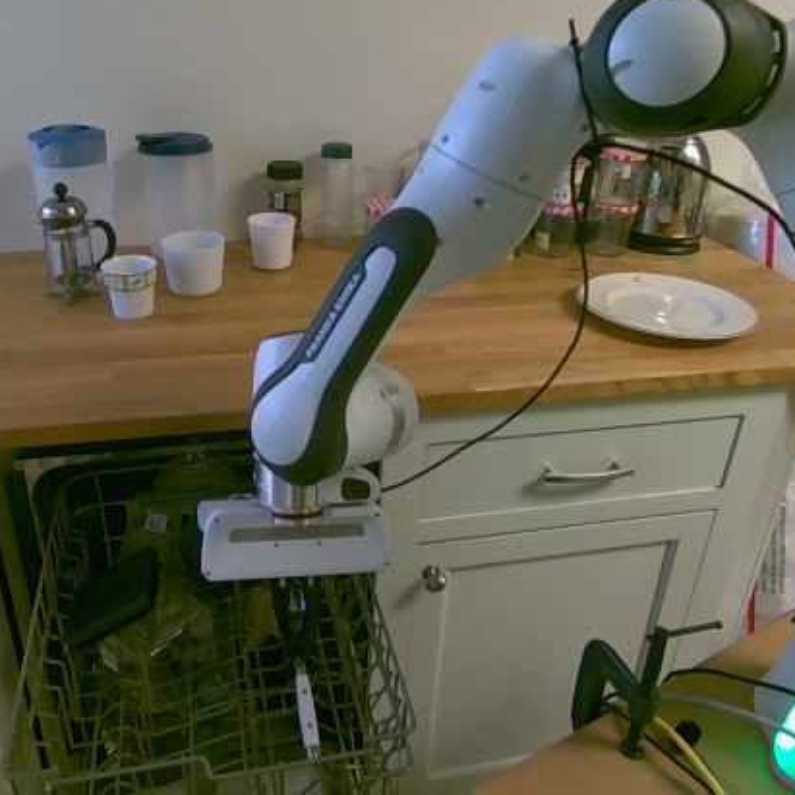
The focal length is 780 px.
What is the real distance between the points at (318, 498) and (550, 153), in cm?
39.6
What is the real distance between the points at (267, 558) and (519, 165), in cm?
46.2
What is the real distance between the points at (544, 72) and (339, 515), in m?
0.46
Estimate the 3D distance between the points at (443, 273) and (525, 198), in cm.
8.9
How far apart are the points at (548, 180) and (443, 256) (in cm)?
10.5
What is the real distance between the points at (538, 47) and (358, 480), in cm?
44.2
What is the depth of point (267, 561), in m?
0.81
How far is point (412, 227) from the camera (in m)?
0.62
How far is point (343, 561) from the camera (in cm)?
81.3
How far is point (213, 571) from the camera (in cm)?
80.1
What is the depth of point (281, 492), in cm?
78.3
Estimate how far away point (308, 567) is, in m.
0.81
